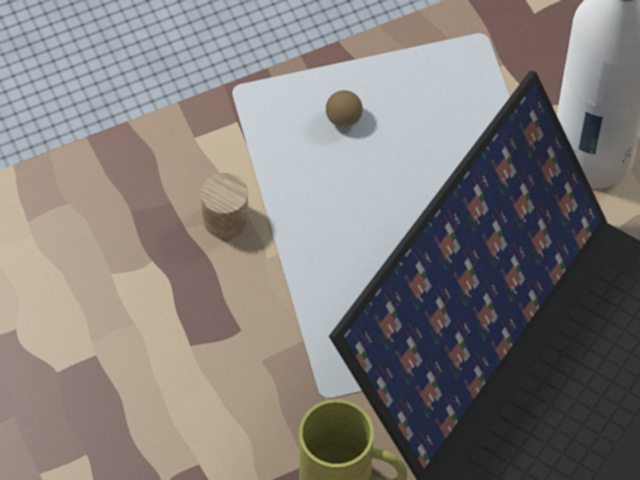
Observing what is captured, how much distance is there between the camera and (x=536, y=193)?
231.1cm

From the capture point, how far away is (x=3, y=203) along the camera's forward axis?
243.1 cm

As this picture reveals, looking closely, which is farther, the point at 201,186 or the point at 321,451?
the point at 201,186

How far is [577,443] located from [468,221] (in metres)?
0.248

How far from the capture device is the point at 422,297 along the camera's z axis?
2.209 m

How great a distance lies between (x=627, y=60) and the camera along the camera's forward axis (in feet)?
7.349

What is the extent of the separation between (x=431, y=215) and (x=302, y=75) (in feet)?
1.219

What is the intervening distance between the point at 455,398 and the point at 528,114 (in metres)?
0.287

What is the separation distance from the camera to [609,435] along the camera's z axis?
228.7 centimetres

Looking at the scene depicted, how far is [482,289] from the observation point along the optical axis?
2275 millimetres

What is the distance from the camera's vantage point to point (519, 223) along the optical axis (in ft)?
7.544

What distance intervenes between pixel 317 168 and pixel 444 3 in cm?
25.6

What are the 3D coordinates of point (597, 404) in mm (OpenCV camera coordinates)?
(275, 163, 2305)

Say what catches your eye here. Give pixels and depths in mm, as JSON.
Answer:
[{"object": "mug", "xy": [340, 443], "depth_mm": 2276}, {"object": "laptop", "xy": [506, 318], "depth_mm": 2313}]

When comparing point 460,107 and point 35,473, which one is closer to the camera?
point 35,473

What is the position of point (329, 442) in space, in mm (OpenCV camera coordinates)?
(9, 198, 2274)

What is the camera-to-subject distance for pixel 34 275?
7.835 feet

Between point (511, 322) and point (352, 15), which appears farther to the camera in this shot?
point (352, 15)
